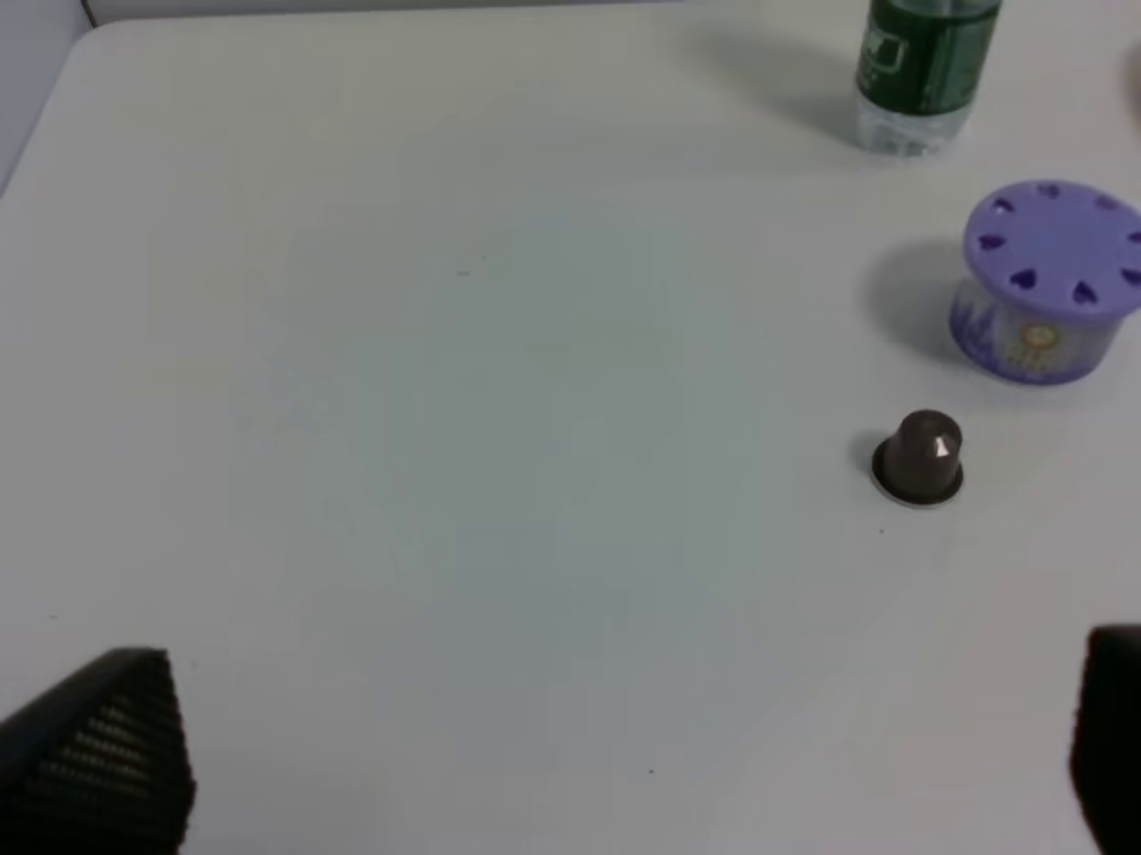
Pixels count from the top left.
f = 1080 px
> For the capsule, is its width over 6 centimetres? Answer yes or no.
no
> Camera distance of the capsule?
41.8 centimetres
